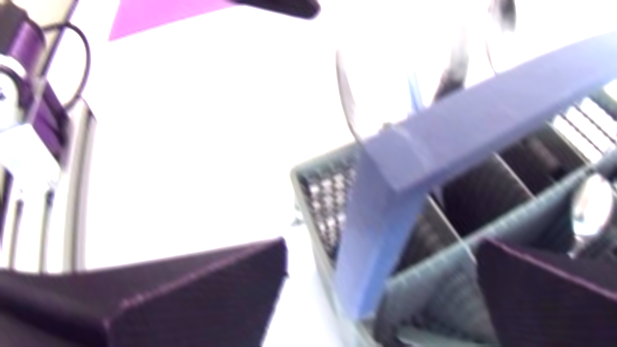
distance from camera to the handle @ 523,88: 9 cm
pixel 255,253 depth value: 9 cm
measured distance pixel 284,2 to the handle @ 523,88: 12 cm
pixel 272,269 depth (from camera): 10 cm
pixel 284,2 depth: 17 cm
